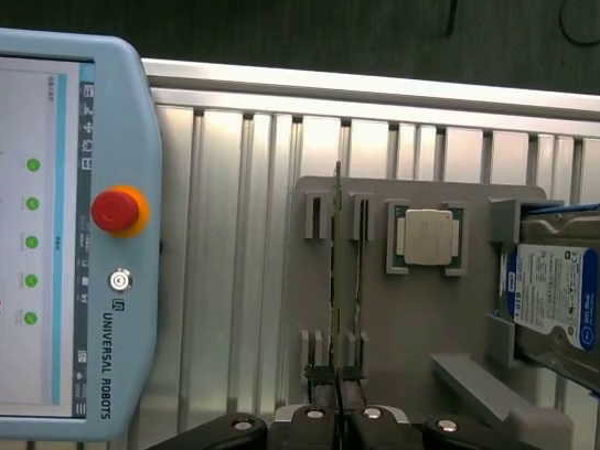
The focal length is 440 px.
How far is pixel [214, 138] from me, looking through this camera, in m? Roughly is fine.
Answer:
0.36 m
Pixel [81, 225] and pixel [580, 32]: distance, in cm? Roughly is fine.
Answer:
147 cm
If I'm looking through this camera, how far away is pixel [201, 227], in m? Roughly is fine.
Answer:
0.36 m
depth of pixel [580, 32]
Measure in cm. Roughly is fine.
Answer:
126 cm
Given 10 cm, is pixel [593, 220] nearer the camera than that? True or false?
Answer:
false
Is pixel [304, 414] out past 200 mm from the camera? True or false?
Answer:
false
